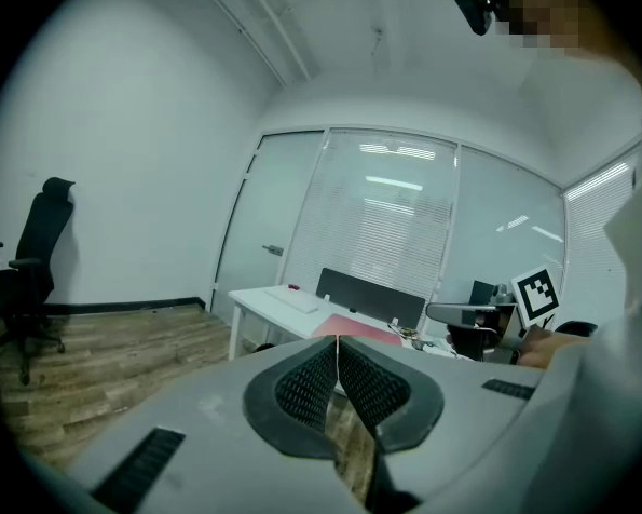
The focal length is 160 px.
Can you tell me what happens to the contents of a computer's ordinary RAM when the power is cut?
Ordinary RAM is volatile, so its contents are lost when the power is cut.
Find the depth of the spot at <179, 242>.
1359 millimeters
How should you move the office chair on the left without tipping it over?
Push it slowly and steadily by its frame so that it rolls on its wheels.
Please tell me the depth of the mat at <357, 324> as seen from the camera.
895 millimeters
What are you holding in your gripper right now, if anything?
Nothing, it's empty.
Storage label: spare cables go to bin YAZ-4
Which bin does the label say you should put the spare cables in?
The spare cables should go in bin YAZ-4.
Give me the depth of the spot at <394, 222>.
1109 millimeters
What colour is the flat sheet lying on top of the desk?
The flat sheet on the desk is pinkish red.
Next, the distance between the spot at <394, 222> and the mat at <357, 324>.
753 millimeters
